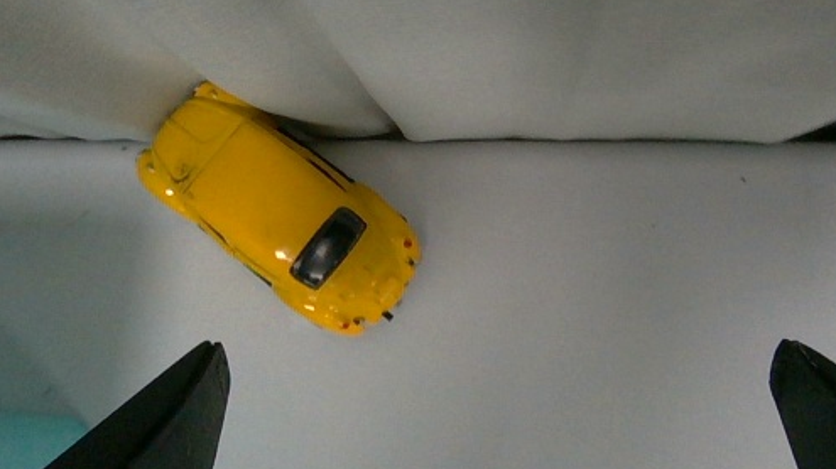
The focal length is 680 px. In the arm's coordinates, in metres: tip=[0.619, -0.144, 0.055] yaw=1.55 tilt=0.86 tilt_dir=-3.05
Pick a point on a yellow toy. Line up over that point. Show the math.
Yellow toy: at (314, 233)
Where the gripper would land: (498, 397)
Gap right in the image ≈ -0.054 m
Gap up in the image ≈ 0.046 m
Image right, in the arm's axes = (cos(yaw), sin(yaw)) = (cos(1.55), sin(1.55)) = (0.021, 1.000)
Image up, in the arm's axes = (-sin(yaw), cos(yaw)) = (-1.000, 0.021)
Move = gap right × image right + gap up × image up = -0.054 × (0.021, 1.000) + 0.046 × (-1.000, 0.021) = (-0.047, -0.053) m
Goal = tip + move = (0.619, -0.144) + (-0.047, -0.053) = (0.572, -0.197) m
Distance to move = √((-0.047)² + (-0.053)²) = 0.071 m
Already lined up (within 0.02 m)? 0.071 ≥ 0.02, so no
